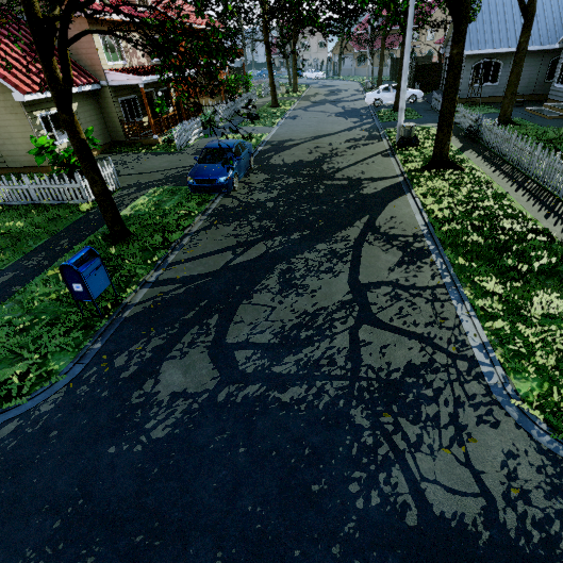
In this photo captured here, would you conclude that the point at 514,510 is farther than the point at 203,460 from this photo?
No

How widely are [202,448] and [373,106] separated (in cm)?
2962

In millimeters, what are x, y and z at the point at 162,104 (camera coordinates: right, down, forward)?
(-7116, -10663, 20611)

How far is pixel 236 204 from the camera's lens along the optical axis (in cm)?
1187

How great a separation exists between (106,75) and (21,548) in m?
20.8

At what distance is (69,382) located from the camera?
586 centimetres

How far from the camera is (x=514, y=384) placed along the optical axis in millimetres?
4944

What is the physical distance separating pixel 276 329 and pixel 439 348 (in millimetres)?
2875

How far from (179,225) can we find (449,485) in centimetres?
957

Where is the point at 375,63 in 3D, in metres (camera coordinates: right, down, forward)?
(17.30, -40.12, 60.71)

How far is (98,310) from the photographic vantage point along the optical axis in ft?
23.3

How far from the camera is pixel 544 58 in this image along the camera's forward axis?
2185 centimetres

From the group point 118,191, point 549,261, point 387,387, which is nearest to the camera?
point 387,387

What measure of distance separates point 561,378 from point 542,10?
29195 millimetres

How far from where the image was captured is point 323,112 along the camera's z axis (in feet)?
89.2

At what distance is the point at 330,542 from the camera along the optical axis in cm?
364

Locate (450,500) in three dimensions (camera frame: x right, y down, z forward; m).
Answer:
(1.92, 2.47, 3.82)

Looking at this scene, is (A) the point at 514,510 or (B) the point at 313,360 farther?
(B) the point at 313,360

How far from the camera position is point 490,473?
4.00 m

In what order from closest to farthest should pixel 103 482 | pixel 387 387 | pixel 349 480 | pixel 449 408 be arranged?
1. pixel 349 480
2. pixel 103 482
3. pixel 449 408
4. pixel 387 387

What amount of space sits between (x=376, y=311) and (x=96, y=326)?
18.3ft

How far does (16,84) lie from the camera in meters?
14.1
